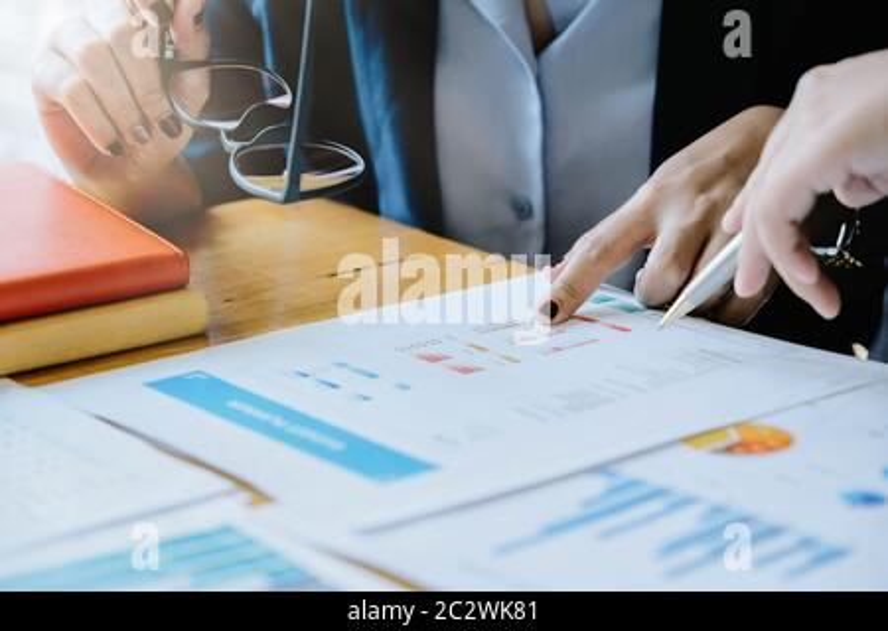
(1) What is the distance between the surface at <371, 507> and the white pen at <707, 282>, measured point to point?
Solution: 27.8 centimeters
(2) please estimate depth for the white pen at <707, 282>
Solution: 96.2 centimeters
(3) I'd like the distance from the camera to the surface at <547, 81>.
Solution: 122.8 centimeters
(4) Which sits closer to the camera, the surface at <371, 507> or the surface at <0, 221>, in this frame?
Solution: the surface at <371, 507>
